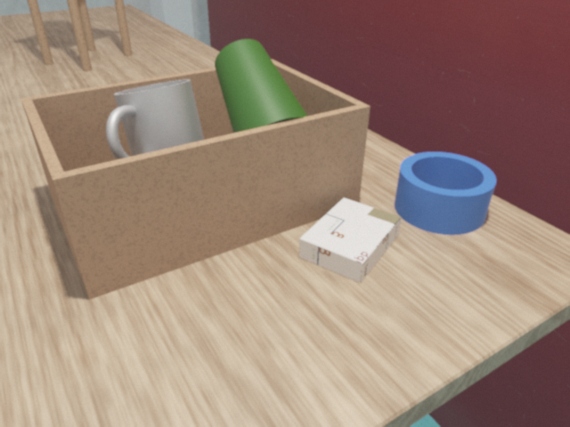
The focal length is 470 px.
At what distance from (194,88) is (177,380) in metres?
0.36

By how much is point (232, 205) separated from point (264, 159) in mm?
52

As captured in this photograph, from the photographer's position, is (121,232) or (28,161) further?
(28,161)

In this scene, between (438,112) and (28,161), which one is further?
(438,112)

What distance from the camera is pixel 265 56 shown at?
1.565 feet

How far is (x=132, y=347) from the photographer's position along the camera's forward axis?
1.195 feet

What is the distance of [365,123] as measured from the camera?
18.92 inches

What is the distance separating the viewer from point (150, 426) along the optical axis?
30.9cm

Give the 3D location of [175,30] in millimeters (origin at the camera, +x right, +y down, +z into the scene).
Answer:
(-302, -502, 1279)

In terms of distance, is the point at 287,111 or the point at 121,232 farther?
the point at 287,111

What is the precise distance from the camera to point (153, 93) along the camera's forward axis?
0.42 metres

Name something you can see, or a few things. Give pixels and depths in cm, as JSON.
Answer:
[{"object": "box", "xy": [350, 238], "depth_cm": 44.5}, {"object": "mug", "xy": [154, 118], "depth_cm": 42.5}, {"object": "cup", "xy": [254, 87], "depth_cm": 44.9}]

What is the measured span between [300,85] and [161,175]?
24.1 centimetres

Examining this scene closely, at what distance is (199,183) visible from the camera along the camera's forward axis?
41.0 cm

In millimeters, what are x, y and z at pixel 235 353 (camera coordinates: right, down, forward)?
(-38, 108, 360)

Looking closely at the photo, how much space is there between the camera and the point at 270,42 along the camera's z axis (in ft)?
4.77

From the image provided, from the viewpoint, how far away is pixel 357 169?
508 mm

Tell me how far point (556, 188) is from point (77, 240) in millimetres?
764
